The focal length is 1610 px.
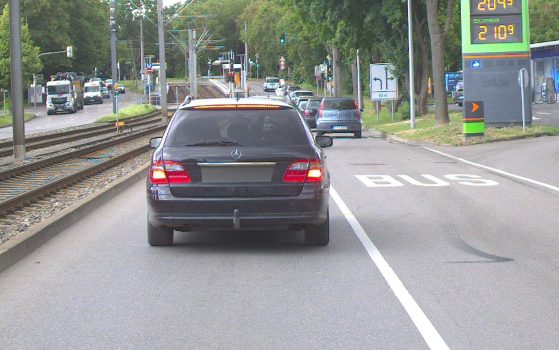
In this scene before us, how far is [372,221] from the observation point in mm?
19453

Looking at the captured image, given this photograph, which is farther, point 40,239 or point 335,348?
point 40,239

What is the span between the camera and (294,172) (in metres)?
14.5

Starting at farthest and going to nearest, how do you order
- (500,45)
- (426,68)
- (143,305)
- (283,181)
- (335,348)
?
1. (426,68)
2. (500,45)
3. (283,181)
4. (143,305)
5. (335,348)

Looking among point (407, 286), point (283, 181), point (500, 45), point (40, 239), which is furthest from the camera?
point (500, 45)

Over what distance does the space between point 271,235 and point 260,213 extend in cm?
23

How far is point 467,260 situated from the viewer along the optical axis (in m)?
15.1

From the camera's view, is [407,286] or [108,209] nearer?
[407,286]

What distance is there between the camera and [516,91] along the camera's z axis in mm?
48444

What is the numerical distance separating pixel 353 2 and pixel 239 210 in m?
56.5

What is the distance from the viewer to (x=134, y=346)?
993 centimetres

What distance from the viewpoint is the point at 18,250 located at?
1464 centimetres

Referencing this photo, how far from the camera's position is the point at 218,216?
14.4 metres

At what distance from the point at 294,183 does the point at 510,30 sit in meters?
35.0

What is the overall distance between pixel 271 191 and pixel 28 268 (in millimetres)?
2262

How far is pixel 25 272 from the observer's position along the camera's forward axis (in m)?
14.0

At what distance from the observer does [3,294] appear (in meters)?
12.4

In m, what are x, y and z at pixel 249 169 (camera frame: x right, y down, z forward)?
(-0.27, -0.05, 14.57)

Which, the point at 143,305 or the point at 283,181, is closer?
the point at 143,305

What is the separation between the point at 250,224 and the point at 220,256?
1.17 metres

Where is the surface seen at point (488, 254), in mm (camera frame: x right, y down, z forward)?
(2020, 764, 15538)

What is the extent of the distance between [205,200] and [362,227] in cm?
454

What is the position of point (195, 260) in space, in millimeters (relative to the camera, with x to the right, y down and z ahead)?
(-788, 795, 15081)
